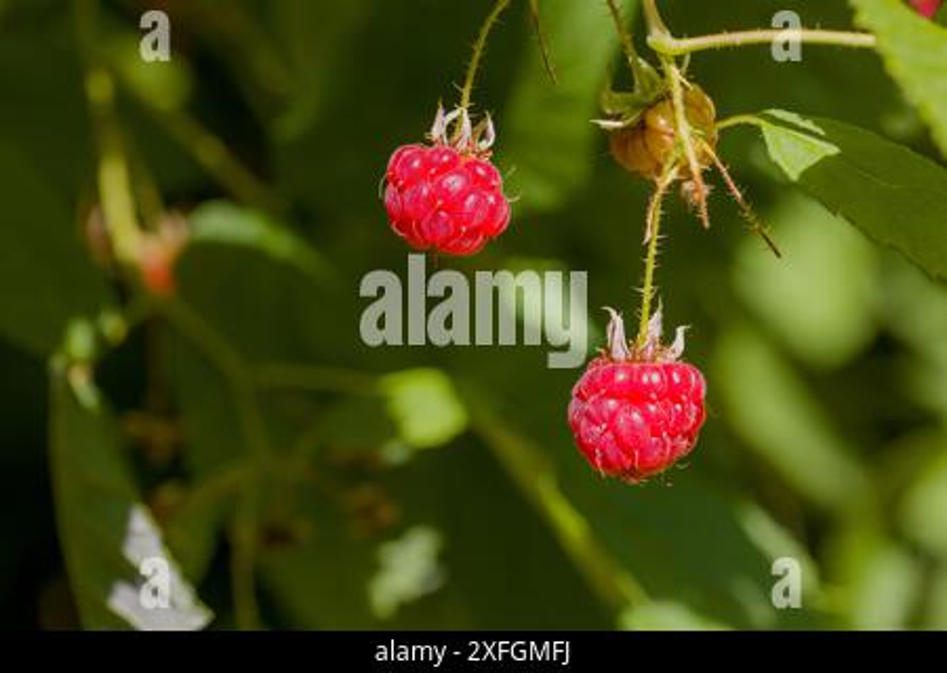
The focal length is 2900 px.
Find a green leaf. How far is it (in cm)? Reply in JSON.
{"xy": [108, 524], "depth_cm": 40.4}
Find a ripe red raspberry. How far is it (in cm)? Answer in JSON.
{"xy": [638, 406], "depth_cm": 33.8}
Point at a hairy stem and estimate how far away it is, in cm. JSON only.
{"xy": [756, 38], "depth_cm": 32.5}
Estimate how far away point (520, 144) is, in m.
0.424
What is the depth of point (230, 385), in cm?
45.7
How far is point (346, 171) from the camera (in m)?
0.458
